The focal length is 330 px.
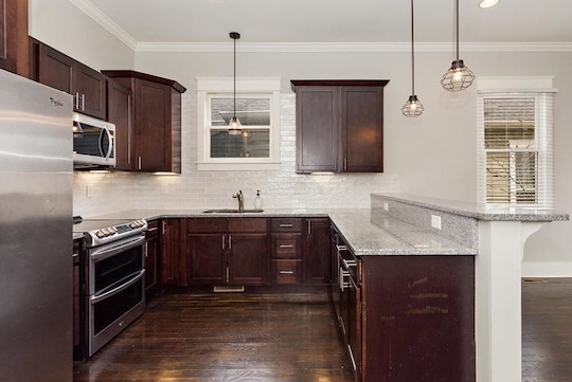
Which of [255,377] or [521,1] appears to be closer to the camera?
[255,377]

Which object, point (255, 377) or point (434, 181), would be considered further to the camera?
point (434, 181)

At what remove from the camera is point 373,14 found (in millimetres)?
3479

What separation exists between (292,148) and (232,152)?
802 millimetres

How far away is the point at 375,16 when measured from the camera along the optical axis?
11.6 ft

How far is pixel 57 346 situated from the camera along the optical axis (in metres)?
1.74

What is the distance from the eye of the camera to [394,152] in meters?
4.25

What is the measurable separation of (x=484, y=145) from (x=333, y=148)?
2.08 metres

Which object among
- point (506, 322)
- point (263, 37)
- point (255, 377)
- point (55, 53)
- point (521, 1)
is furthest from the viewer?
point (263, 37)

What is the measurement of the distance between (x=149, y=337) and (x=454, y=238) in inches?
95.4

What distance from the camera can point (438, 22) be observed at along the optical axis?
11.9ft

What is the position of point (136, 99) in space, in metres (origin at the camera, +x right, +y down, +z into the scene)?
(-1.62, -0.99, 3.65)

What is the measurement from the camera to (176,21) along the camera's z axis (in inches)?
148

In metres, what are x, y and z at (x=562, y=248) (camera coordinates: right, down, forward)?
(3.61, 0.75, 4.09)

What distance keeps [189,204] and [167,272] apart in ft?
3.25

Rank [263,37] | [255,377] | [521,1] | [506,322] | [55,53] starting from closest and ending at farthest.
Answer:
1. [506,322]
2. [255,377]
3. [55,53]
4. [521,1]
5. [263,37]

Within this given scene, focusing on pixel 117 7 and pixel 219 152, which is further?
pixel 219 152

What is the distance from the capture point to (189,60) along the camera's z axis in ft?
14.3

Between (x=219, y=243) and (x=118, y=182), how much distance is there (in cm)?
149

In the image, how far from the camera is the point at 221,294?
3718mm

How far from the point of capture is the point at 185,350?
2473 mm

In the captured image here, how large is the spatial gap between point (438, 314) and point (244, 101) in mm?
3533

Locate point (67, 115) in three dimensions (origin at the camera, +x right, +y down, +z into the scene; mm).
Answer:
(-1145, -396, 1788)
